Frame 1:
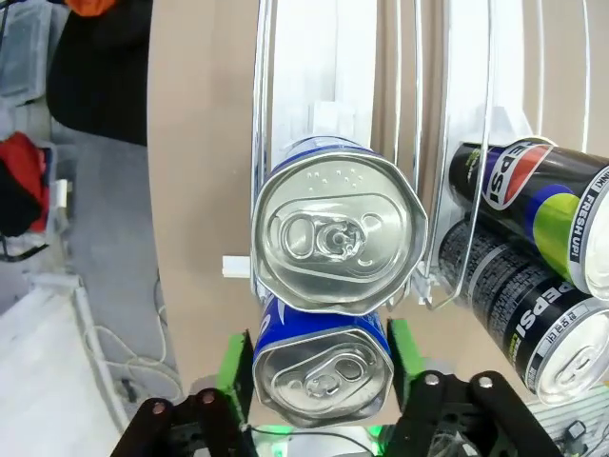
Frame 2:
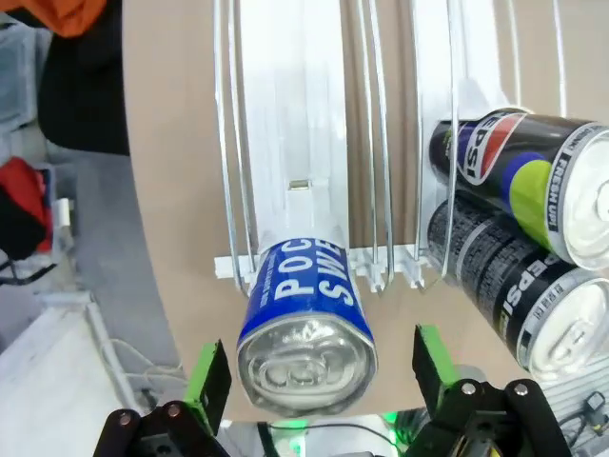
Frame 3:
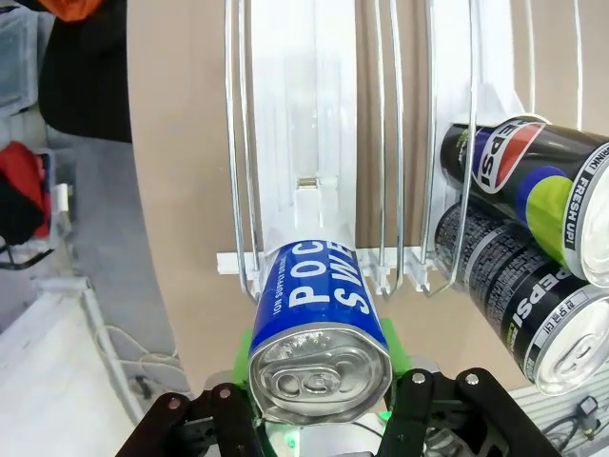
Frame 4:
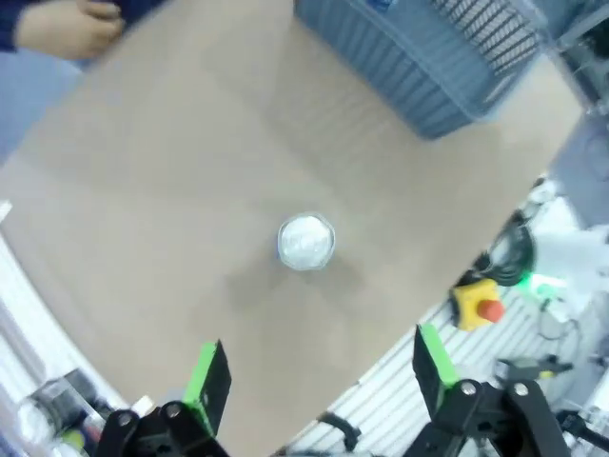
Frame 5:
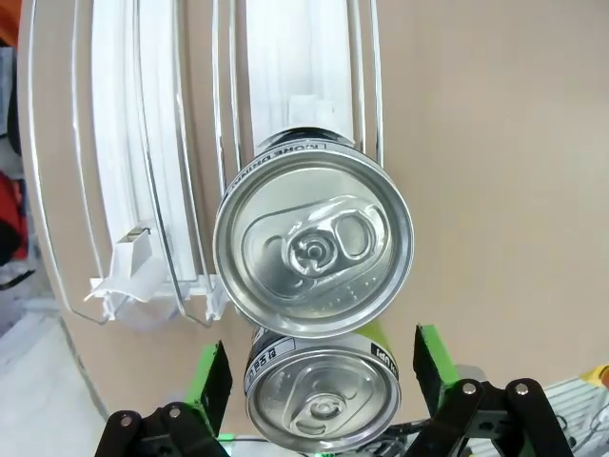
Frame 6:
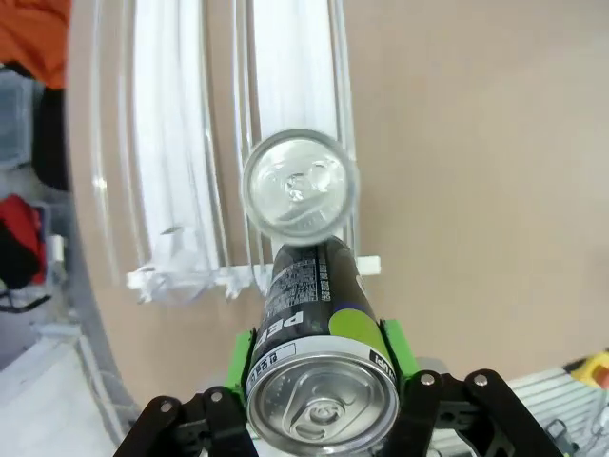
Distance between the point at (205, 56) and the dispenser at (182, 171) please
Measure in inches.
4.2 inches
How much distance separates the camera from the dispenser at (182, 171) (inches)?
11.4 inches
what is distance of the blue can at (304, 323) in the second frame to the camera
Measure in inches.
4.3 inches
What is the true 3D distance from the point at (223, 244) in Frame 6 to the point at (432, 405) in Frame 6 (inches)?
10.0 inches
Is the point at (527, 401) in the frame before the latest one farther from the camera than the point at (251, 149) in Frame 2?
no
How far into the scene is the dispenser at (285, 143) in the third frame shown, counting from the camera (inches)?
8.5 inches
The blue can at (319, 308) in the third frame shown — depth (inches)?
4.5 inches
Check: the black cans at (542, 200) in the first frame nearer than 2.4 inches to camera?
no
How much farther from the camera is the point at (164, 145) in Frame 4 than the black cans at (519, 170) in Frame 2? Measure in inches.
11.4 inches
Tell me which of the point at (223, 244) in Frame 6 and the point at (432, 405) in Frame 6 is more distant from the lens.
the point at (223, 244) in Frame 6
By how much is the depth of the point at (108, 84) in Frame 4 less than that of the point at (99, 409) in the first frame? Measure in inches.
38.4 inches
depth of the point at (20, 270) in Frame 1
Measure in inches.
48.7 inches
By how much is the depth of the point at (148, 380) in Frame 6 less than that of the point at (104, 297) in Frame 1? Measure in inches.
36.5 inches
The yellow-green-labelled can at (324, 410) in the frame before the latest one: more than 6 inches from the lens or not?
no
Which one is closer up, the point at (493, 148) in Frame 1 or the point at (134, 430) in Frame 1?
the point at (134, 430) in Frame 1
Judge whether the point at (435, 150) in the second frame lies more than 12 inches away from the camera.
no
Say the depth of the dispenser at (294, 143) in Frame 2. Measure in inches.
8.7 inches
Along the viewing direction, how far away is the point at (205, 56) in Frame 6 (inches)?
10.4 inches
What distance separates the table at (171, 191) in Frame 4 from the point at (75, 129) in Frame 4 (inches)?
7.3 inches
